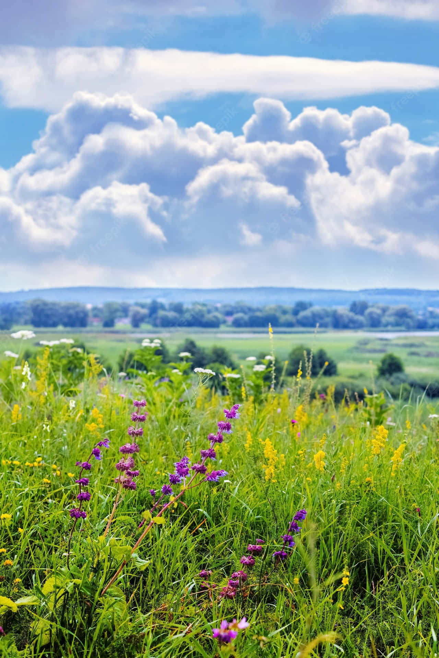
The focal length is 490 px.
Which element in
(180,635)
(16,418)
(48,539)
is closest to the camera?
(180,635)

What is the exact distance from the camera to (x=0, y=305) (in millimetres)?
13711

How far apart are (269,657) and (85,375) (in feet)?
11.5

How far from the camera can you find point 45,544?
2.31 meters

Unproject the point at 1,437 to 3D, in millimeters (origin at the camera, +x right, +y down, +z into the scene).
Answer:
(-1595, 794, 3588)

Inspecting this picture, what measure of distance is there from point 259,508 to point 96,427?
142 cm

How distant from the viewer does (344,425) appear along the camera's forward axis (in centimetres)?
495

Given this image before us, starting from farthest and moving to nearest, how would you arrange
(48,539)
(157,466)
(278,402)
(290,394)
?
(290,394) → (278,402) → (157,466) → (48,539)

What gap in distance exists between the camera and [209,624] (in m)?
1.72

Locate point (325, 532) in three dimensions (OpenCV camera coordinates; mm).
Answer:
(527, 1005, 2426)

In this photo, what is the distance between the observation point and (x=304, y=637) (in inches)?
68.8

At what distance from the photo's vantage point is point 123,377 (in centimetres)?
609

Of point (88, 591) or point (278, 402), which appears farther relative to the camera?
point (278, 402)

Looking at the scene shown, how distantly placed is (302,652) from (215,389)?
17.4ft

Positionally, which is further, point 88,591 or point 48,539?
point 48,539

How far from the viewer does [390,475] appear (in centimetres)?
279

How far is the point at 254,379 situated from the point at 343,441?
1.67m

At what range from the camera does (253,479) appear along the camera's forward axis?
2891 millimetres

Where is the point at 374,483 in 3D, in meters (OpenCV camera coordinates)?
(0.86, 0.86, 2.72)

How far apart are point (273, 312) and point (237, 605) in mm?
16783

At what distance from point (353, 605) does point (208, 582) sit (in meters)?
0.64

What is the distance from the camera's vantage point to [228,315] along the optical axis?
19.0m
